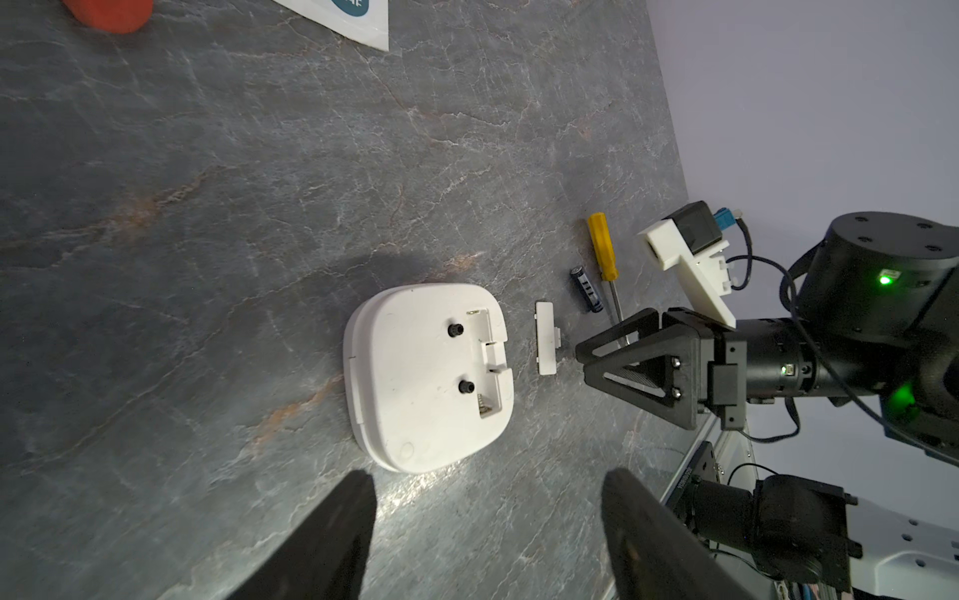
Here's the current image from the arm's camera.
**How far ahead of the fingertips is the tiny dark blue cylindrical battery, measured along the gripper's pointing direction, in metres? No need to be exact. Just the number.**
0.23

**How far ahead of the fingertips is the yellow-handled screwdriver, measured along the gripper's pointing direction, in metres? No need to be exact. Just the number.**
0.27

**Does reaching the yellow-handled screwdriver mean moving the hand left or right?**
right

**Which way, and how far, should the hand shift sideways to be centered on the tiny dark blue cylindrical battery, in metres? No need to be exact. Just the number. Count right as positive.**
0.09

